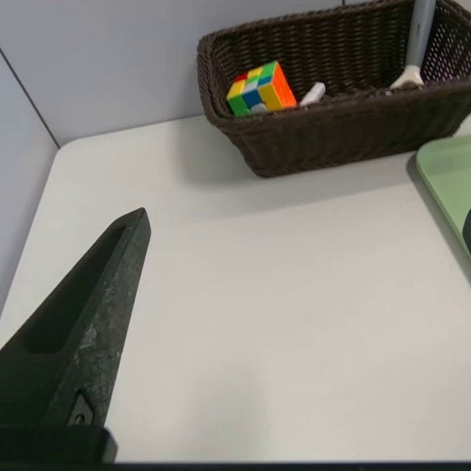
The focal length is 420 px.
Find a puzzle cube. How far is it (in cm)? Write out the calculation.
Location: (260, 93)
Edges: (229, 105), (286, 83)
Span in pixels = √((286 − 229)² + (105 − 83)²) = 61 px
Physical span ≈ 6.9 cm
Depth = focal length × physical span / span in pixels = 420 × 6.9 / 61 = 47.5 cm
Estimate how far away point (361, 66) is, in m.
0.53
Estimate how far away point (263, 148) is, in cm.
41.8
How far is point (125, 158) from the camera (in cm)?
53.5
